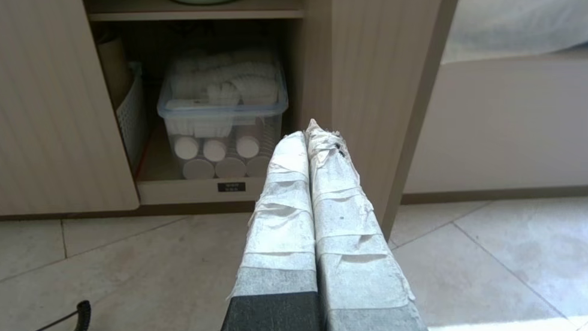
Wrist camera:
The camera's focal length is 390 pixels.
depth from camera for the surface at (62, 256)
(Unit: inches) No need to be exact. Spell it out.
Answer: Thirty-five inches
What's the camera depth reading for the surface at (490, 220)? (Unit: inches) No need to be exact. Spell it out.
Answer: Forty-one inches
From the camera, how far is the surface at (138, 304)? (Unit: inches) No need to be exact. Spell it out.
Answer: Thirty-two inches
